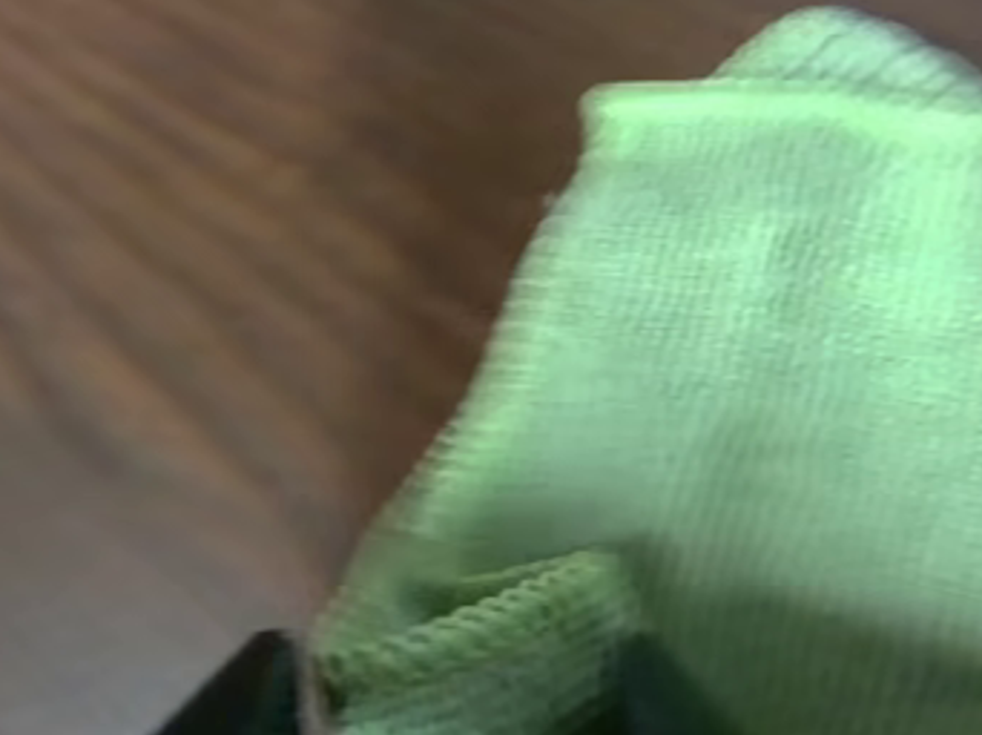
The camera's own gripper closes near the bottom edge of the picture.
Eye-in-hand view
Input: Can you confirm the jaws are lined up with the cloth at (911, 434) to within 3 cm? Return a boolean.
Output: False
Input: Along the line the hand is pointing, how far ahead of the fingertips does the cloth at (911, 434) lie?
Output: Roughly 21 mm ahead of the tips.
